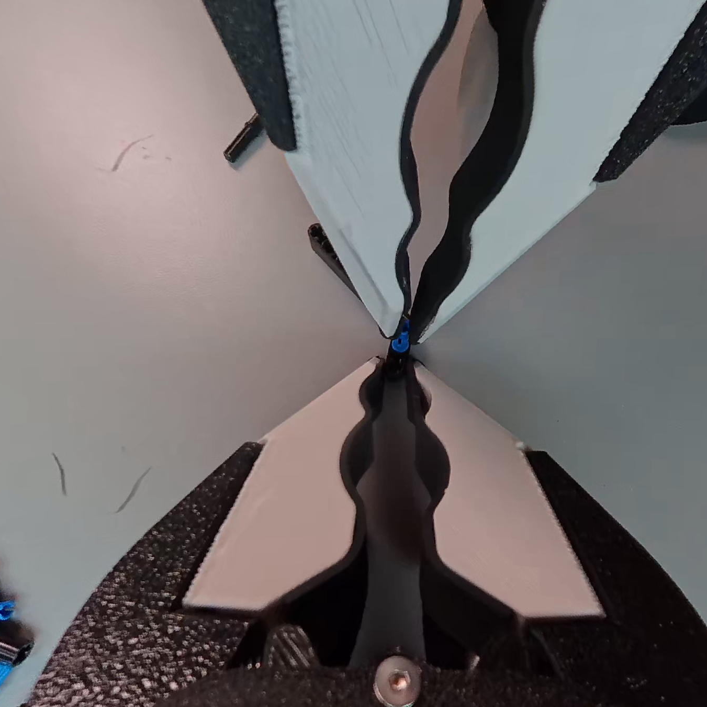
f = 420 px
> From where the camera stands, is the surface at [503, 625] or the surface at [502, 265] closer?
The surface at [503, 625]
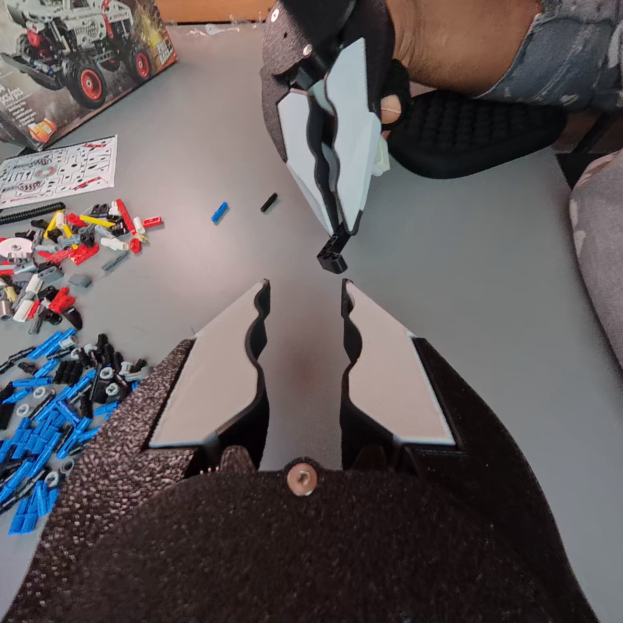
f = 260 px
> From where the camera stands, is the surface at [160, 534] or the surface at [495, 113] closer?
The surface at [160, 534]
